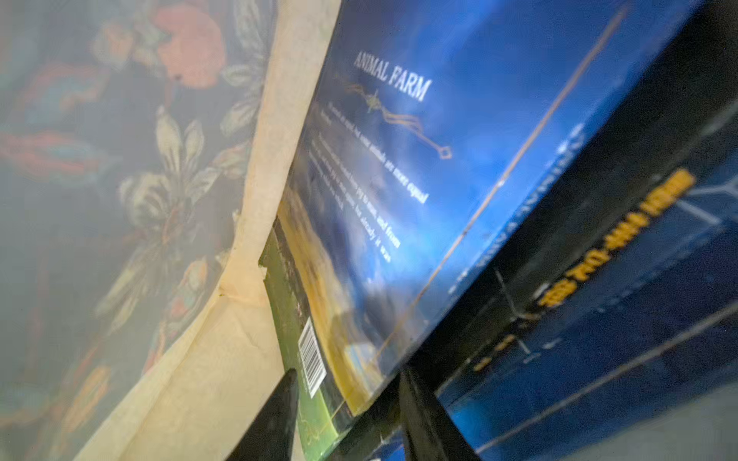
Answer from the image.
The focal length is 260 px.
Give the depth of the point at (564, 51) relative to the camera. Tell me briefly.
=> 5.2 cm or so.
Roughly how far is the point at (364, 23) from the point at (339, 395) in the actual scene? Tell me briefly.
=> About 15.3 cm, straight-line.
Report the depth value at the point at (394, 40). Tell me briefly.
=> Maybe 9.5 cm.
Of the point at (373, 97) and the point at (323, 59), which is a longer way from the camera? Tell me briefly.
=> The point at (323, 59), it's more distant.
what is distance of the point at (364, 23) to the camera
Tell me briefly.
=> Close to 11.3 cm.
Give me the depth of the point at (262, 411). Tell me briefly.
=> 7.1 cm, roughly.
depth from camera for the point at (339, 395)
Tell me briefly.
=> Maybe 11.3 cm.
